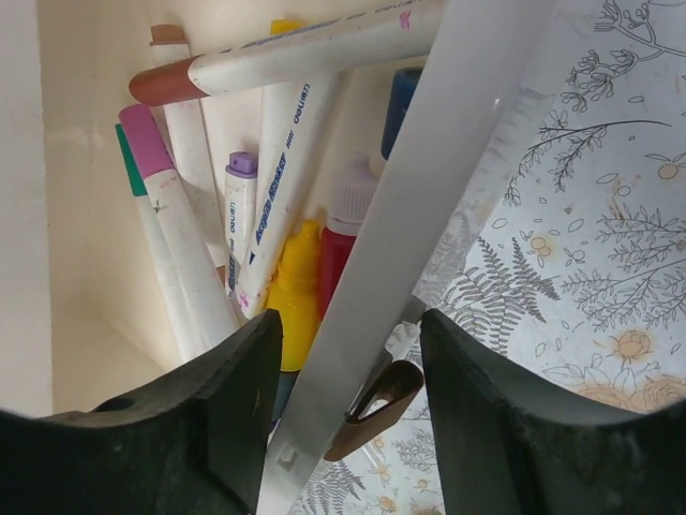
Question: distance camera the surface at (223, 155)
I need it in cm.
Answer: 17.7 cm

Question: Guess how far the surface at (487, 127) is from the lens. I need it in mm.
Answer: 67 mm

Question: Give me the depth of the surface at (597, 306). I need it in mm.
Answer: 282 mm

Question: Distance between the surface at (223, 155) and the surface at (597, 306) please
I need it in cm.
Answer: 23.9 cm

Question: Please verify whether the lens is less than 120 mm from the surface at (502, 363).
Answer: yes

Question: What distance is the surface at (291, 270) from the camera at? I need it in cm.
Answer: 16.1 cm

